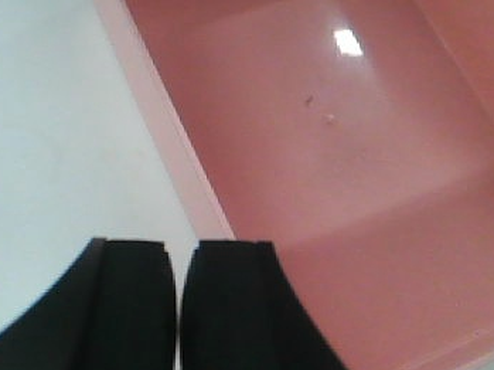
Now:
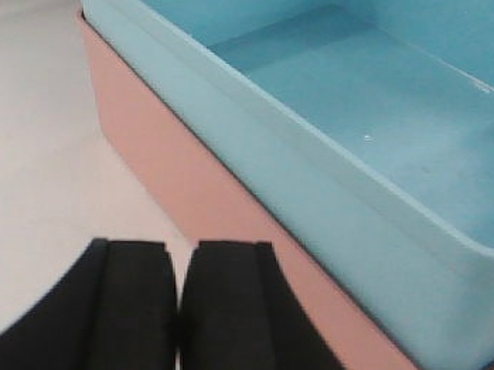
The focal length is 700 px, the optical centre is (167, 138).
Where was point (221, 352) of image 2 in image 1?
on the gripper
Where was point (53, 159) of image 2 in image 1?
[12, 51]
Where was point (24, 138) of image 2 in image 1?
out of view
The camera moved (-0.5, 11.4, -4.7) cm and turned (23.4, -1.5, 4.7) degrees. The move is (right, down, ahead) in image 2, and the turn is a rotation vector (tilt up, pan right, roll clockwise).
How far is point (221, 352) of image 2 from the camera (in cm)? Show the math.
In image 1: it moves with the camera, so can't triangulate
Depth ≈ 8.5 cm
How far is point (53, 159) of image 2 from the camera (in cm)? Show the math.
In image 1: (12, 51)
Lens distortion: small
Without the rotation = (12, 51) rotated by (-23.4, 1.5, -4.7) degrees = (31, 355)
Parallax in y = 355 − 159 = 196 px
Pixels from centre = 355 − 138 = 217 px
Depth = (focal length × move down − pixels from centre × move ahead) ÷ parallax = (700 × 11.4 − 217 × (-4.7)) ÷ 196 = (7980 − (-1019.9)) ÷ 196 = 8999.9 ÷ 196 = 45.9 cm
